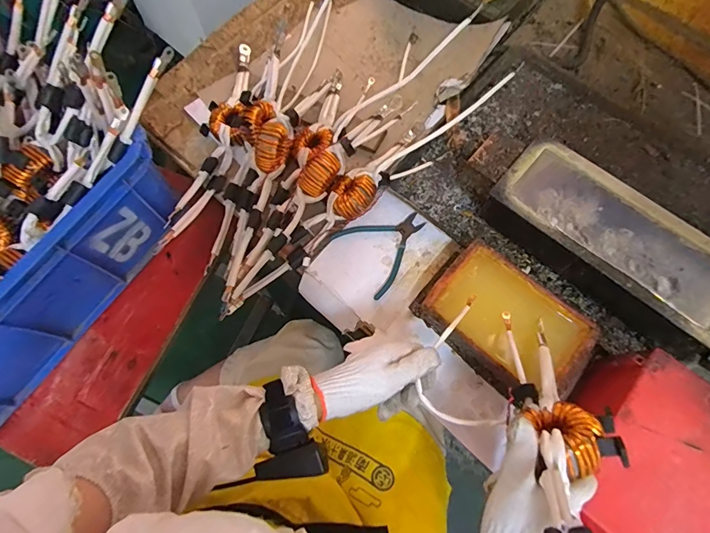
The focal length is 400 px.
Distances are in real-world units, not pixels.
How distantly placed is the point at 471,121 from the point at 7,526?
0.75 m

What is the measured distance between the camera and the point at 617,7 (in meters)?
0.79

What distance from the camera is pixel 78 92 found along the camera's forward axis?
524mm

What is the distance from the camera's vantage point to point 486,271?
0.56 metres

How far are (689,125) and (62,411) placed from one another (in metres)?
1.18

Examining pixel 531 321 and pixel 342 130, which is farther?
pixel 342 130

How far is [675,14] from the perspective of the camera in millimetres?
763

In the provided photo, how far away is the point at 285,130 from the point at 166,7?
45.64 inches

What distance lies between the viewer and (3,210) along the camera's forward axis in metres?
0.54

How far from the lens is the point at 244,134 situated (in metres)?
0.69

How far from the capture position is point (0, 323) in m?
0.52

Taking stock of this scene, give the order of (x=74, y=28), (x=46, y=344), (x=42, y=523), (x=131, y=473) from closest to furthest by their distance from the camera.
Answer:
(x=42, y=523)
(x=131, y=473)
(x=74, y=28)
(x=46, y=344)

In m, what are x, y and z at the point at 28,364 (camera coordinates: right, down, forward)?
(-0.491, 0.148, 0.603)

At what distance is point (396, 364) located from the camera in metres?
0.43

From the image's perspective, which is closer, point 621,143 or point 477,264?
point 477,264

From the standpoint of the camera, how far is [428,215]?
2.133 ft

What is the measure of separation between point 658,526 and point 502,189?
419mm

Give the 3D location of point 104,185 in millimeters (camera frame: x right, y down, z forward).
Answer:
(-336, -109, 537)

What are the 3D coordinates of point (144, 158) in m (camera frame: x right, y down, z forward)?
(-0.303, -0.156, 0.577)

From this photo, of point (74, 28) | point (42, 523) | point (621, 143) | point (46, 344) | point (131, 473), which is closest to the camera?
point (42, 523)

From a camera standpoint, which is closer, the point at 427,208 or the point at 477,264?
the point at 477,264

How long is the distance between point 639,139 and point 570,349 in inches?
17.13

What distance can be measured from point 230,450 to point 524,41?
0.88 m
